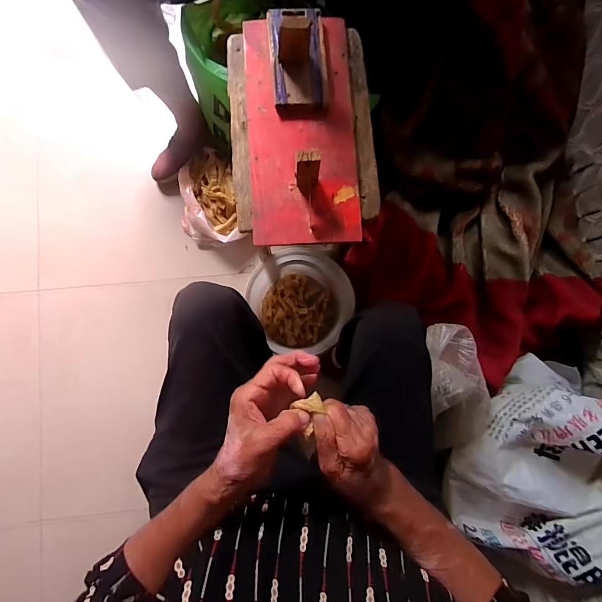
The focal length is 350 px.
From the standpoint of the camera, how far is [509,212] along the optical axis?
2.731 ft

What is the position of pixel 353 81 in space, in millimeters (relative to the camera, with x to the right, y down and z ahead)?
(87, -364, 578)

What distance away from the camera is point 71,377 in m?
0.95

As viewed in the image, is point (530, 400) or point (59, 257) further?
point (59, 257)

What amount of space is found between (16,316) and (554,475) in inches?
51.77

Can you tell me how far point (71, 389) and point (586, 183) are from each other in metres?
1.43

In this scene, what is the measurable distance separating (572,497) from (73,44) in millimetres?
1761

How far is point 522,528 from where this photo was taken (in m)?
0.65

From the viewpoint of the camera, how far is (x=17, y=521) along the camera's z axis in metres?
0.90

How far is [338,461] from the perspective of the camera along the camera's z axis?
32.0 centimetres

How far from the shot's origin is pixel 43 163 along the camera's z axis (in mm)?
982

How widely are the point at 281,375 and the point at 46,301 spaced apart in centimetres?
92.2

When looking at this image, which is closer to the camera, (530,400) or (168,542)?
(168,542)

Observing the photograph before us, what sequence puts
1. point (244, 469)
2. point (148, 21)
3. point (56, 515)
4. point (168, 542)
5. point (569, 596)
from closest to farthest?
point (244, 469) < point (168, 542) < point (569, 596) < point (148, 21) < point (56, 515)

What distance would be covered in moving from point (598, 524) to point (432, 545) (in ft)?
1.58

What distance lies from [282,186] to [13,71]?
111.5 cm

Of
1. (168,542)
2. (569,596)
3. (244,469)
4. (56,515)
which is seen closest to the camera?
(244,469)

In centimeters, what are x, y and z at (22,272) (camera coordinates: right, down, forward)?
(-76.8, -7.9, 96.4)

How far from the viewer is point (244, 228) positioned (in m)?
0.55

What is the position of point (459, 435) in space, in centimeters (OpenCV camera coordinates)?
(31.5, 26.6, 69.1)

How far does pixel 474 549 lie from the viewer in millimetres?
373

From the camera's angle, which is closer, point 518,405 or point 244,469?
point 244,469

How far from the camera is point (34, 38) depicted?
1102mm
